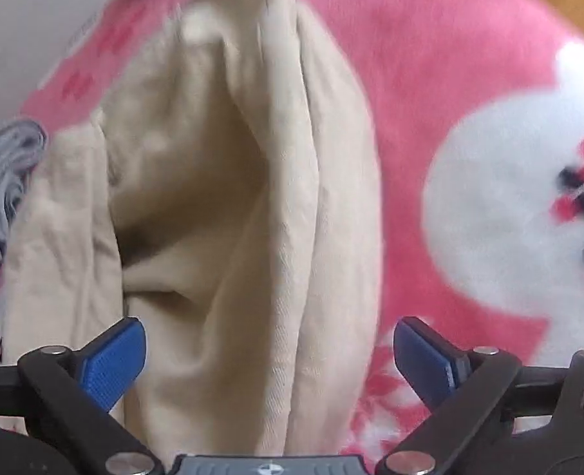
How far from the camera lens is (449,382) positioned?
0.319 ft

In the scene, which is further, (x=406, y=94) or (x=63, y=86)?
(x=63, y=86)

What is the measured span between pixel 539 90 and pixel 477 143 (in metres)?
0.038

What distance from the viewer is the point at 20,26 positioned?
1284 mm

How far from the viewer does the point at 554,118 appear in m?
0.176

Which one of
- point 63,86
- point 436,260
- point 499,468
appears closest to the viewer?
point 499,468

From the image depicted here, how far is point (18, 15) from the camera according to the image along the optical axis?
1254 mm

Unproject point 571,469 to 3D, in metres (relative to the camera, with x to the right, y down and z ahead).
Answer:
(0.038, 0.032, 0.052)

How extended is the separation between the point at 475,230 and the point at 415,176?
39mm

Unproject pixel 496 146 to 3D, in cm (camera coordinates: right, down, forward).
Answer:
(8.7, -3.7, 18.9)

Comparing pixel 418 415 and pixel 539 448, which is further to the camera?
pixel 418 415

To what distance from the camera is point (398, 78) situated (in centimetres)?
23.3

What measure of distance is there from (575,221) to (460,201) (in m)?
0.050

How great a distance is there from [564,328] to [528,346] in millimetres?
14

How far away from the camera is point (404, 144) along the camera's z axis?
0.217 meters

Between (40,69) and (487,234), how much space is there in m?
1.656

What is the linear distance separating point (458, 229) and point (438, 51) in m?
0.098

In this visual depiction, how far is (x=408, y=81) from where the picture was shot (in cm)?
22.9

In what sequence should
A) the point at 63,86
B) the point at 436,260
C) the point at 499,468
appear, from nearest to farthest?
the point at 499,468 → the point at 436,260 → the point at 63,86

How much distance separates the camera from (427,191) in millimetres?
202

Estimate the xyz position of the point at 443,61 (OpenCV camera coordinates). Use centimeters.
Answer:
(7.6, -8.6, 22.0)

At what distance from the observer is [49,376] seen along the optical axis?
7.9 cm

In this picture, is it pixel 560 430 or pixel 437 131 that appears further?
pixel 437 131
